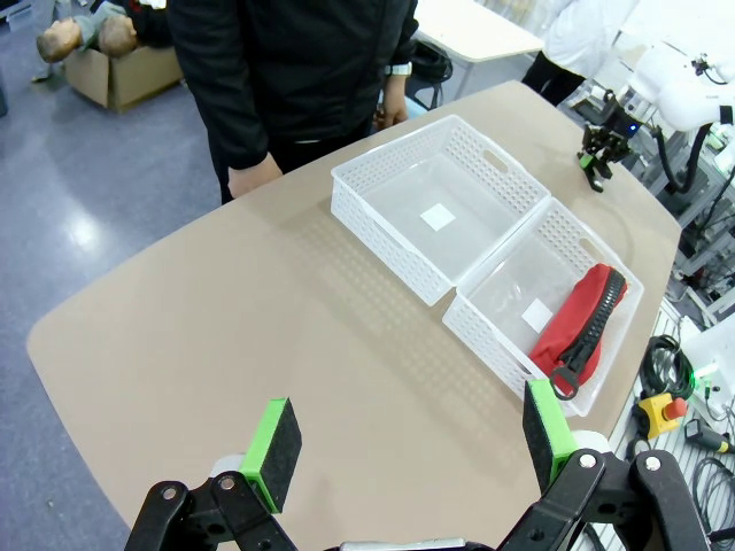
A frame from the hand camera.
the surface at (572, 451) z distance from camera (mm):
90
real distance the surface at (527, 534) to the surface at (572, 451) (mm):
31
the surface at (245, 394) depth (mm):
414
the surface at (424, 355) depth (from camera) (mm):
493
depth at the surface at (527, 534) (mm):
67
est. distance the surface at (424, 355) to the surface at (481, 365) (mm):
78
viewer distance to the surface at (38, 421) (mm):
1019
